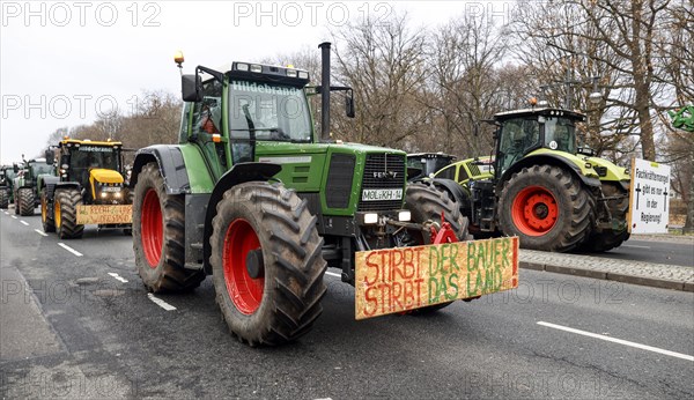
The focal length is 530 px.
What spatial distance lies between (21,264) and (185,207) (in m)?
4.88

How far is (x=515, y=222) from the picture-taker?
10.3 meters

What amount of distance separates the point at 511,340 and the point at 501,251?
838 millimetres

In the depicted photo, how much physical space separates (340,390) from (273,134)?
9.84 feet

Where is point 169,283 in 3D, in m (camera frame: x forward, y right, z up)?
(6.03, -2.02, -0.95)

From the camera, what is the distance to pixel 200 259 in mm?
5523

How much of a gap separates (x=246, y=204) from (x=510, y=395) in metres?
2.42

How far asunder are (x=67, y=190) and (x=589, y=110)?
1698 centimetres

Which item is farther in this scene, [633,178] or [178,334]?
[633,178]

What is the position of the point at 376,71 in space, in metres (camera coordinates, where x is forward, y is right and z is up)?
(32.28, 1.80, 7.86)

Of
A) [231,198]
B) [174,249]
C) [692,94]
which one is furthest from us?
[692,94]

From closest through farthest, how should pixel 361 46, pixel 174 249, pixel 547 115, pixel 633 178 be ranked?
pixel 174 249 < pixel 633 178 < pixel 547 115 < pixel 361 46

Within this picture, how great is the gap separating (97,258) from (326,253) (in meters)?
6.27

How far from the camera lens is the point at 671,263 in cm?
924

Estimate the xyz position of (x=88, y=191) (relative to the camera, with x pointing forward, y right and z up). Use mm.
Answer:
(13852, -6756, 227)

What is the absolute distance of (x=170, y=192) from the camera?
5.62 metres

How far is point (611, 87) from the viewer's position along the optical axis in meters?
17.5

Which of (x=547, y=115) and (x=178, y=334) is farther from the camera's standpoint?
(x=547, y=115)

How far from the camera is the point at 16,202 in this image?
22.6m

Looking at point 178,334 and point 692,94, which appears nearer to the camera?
point 178,334

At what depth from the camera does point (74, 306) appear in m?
5.72

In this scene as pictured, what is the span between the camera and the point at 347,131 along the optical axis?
1216 inches

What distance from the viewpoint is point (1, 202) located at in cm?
2852
